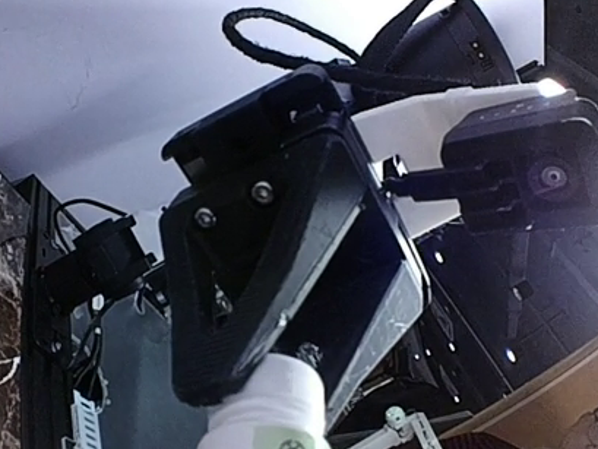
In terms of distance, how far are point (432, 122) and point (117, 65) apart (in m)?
0.583

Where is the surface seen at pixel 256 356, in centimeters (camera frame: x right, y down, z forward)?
(-0.9, 2.9, 10.7)

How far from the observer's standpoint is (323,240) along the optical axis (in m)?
0.129

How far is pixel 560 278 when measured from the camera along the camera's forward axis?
4.010m

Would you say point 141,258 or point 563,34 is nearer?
point 141,258

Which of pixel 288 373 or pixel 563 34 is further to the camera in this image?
pixel 563 34

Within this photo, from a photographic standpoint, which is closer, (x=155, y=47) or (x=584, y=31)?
(x=155, y=47)

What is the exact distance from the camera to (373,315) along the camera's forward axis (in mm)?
144

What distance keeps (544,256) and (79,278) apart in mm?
4426

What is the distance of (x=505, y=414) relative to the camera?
7.637 feet

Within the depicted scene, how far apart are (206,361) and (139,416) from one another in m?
0.601

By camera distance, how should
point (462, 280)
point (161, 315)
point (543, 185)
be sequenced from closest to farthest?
point (543, 185) → point (161, 315) → point (462, 280)

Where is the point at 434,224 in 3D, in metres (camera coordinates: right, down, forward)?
(0.051, 0.000, 0.185)

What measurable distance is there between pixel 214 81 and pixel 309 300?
23.50 inches

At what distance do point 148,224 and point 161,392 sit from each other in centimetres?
34.5

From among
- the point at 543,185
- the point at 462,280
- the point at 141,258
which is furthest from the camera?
the point at 462,280

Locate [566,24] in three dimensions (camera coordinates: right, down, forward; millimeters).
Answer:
(1749, -1273, 2759)

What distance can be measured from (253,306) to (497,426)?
8.552 ft

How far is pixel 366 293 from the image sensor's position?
15.5 centimetres

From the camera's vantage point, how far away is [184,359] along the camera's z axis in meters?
0.112

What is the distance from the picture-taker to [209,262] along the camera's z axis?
0.153 metres

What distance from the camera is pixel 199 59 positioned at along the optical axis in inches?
26.54

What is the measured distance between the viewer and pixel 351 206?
0.142m
